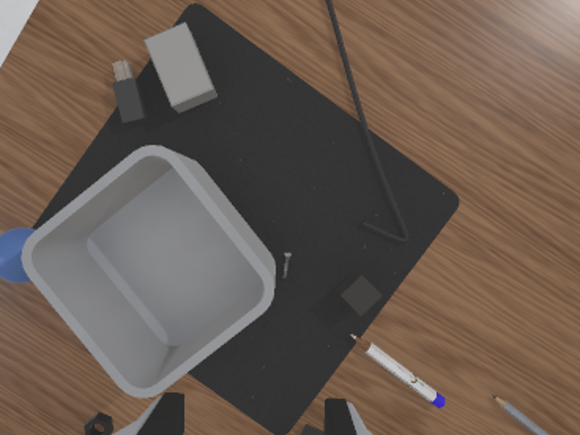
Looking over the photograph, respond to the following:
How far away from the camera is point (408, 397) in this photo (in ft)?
1.170

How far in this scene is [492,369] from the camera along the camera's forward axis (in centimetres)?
35.7

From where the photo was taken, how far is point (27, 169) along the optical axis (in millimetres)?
339

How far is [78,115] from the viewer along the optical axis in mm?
338

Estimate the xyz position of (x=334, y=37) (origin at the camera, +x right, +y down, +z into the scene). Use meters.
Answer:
(0.035, -0.144, 0.341)

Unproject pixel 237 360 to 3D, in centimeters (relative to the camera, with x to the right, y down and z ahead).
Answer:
(-4.5, 11.8, 35.0)

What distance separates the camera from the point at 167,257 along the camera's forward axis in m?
0.342

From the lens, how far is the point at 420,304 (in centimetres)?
35.3

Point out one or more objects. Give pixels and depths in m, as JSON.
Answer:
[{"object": "pencil", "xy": [401, 372], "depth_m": 0.345}, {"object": "ball", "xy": [10, 256], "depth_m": 0.299}, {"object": "bin", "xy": [152, 268], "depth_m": 0.342}, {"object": "cube", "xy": [358, 293], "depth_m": 0.327}]

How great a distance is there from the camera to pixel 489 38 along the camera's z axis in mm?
344

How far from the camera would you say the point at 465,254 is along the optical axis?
352 mm
